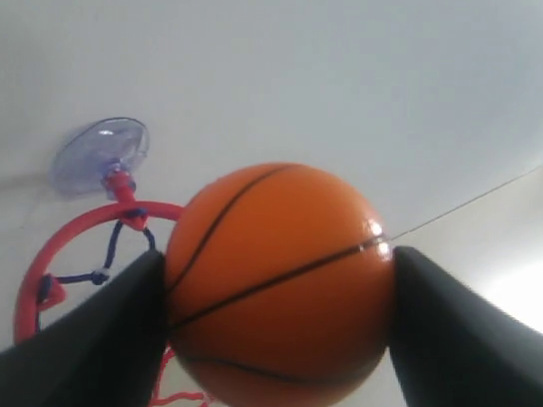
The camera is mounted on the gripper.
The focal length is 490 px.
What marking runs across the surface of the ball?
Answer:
Dark curved lines
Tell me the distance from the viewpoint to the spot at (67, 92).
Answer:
15.7 cm.
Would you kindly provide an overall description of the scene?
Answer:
An orange toy basketball is positioned in the foreground between two dark, blurred gripper fingers. Behind it, a red hoop with netting is mounted on a pale surface by means of a transparent suction cup. A brighter area is visible on the right side.
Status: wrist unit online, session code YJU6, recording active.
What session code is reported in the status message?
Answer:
The reported session code is YJU6.
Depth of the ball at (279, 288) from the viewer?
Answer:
10.1 cm.
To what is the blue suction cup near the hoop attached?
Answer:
The suction cup is not blue but clear, and it is attached to a pale, smooth surface.
